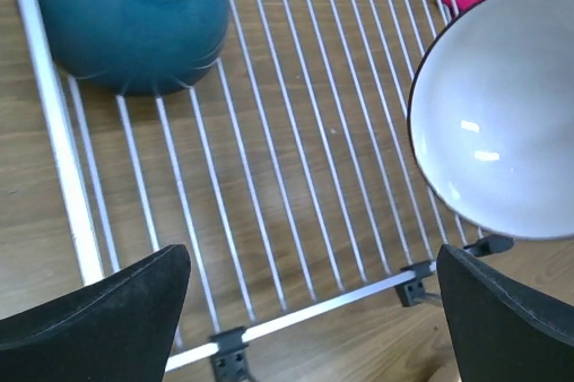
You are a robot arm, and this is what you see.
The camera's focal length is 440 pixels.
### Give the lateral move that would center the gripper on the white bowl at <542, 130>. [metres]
right: 0.109 metres

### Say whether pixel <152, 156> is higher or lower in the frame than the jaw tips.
higher

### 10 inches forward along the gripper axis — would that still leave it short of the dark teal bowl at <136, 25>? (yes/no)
no

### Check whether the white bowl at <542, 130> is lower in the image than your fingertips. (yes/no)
no

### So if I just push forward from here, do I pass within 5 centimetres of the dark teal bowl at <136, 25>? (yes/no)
no

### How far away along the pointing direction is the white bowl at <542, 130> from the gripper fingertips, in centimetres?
8.2 centimetres

